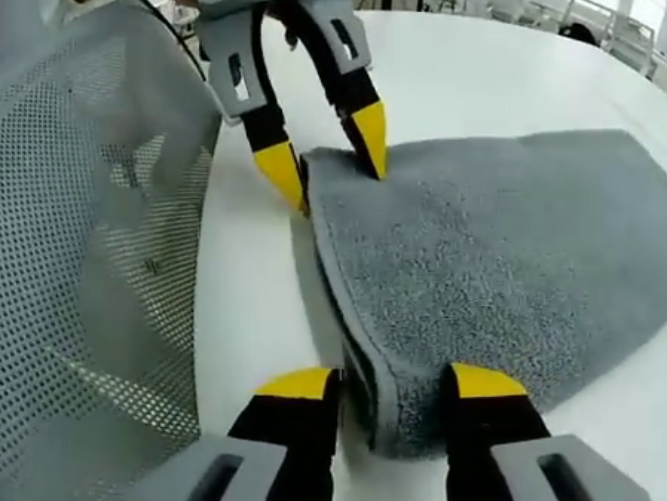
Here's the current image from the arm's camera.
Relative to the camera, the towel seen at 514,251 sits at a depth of 14 cm.
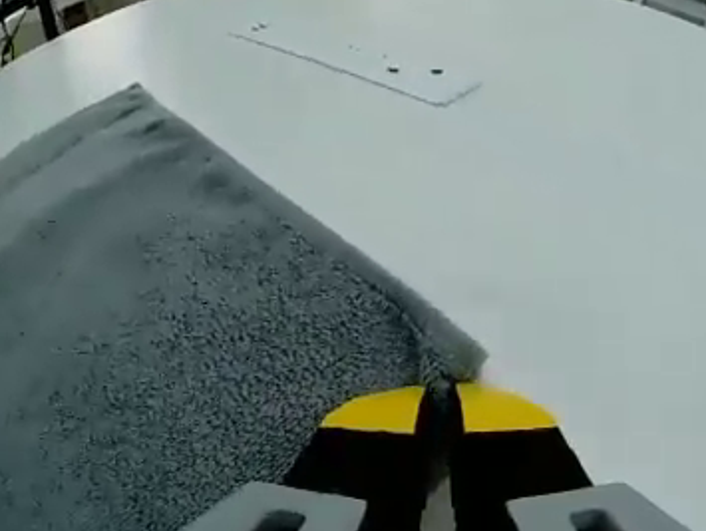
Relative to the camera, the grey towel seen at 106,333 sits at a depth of 14 cm.
